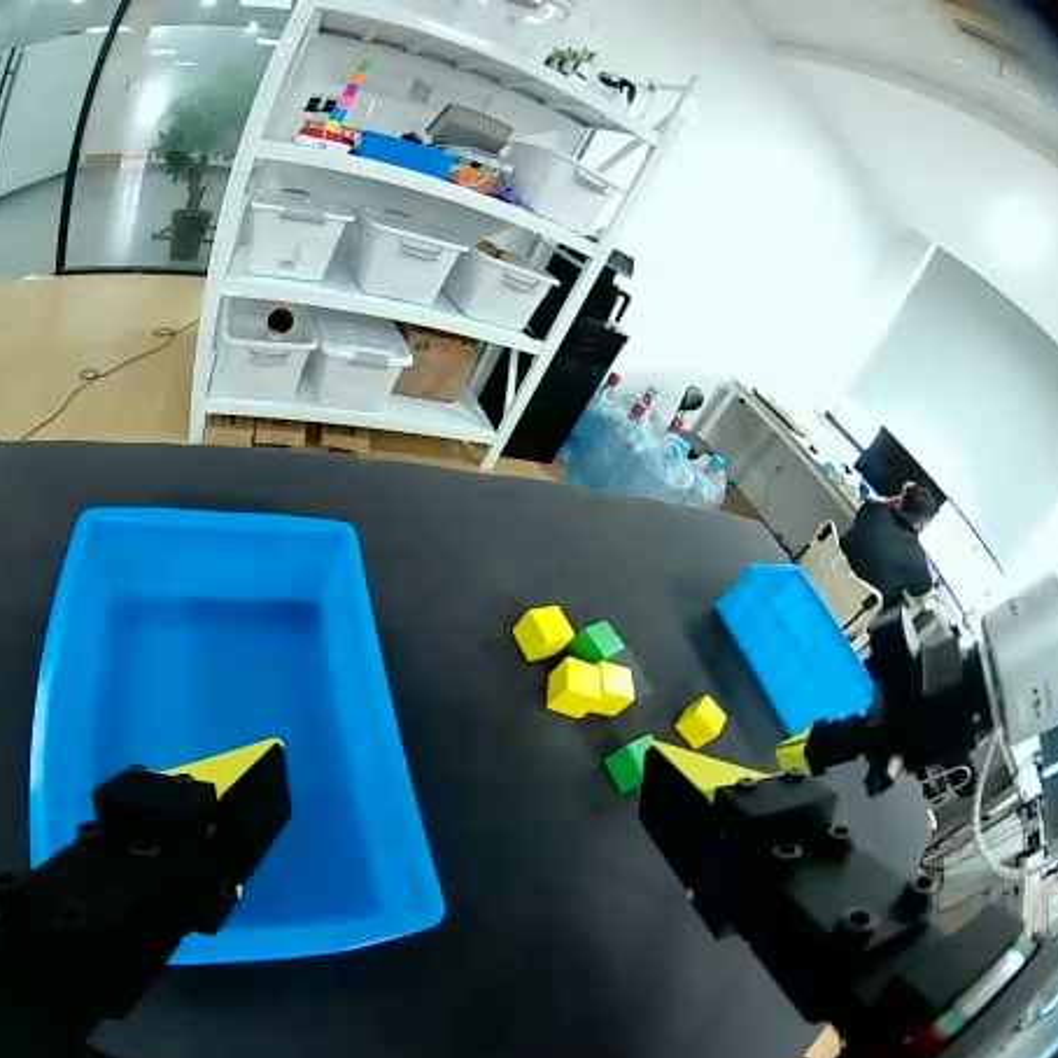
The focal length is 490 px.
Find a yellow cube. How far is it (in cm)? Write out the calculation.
Position in the image: (541, 630)
Edges: (518, 643), (568, 618)
Span in the image = √((568 − 518)² + (643 − 618)²) = 56 px
True span ≈ 4.4 cm
Depth = focal length × true span / span in the image = 490 × 4.4 / 56 = 38.5 cm
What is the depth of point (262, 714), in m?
0.261
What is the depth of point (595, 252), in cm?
128.9
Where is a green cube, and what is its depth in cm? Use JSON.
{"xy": [597, 642], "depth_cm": 37.7}
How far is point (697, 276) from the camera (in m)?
1.972
